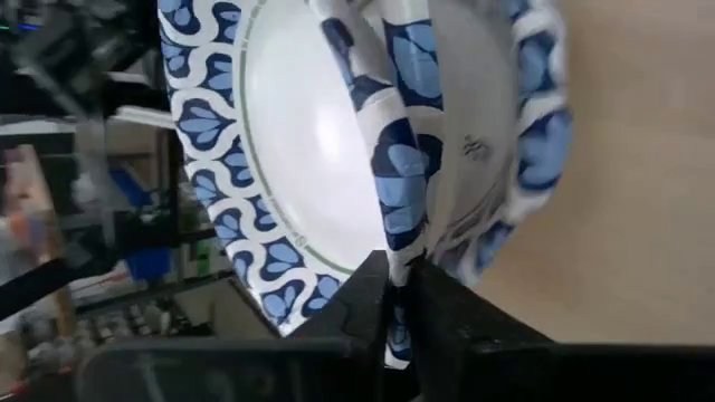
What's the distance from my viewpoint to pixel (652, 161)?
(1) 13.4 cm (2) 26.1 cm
(1)

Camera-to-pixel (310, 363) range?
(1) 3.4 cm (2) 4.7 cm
(1)

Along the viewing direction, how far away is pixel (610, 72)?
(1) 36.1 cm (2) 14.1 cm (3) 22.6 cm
(2)

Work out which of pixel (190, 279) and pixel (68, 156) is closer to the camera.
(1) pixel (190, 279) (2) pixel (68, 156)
(2)

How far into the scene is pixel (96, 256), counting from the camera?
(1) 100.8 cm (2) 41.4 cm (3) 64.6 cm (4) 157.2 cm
(3)

